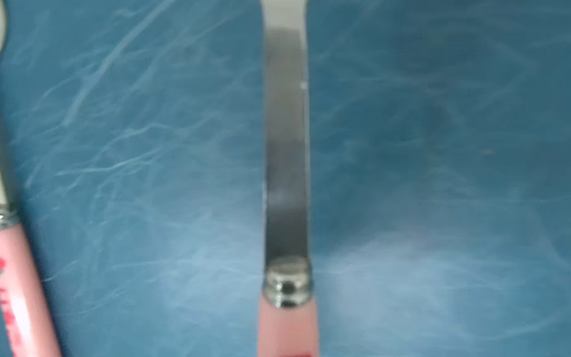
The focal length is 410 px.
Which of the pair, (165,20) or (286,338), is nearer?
(286,338)

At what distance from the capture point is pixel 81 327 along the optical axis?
15.2 centimetres

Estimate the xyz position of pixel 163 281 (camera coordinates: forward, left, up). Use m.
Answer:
(0.140, 0.042, -0.033)

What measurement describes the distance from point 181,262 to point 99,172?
0.124ft

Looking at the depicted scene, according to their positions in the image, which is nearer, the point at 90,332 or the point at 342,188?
the point at 342,188

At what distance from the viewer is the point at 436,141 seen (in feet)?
0.383

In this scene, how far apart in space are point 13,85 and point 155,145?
0.154 ft

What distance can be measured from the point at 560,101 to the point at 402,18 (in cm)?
4.7

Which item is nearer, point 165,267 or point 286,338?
point 286,338

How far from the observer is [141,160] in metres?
0.128

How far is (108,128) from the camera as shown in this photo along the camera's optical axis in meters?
0.127

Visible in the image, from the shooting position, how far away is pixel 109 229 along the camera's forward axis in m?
0.137

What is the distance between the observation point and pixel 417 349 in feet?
0.446

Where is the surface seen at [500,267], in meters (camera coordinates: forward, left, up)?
(0.124, -0.065, -0.025)

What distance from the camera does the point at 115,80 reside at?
0.122 metres

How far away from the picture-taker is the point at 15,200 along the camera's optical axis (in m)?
0.138

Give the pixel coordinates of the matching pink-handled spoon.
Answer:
[287,152]

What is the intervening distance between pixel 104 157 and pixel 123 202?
0.048 feet
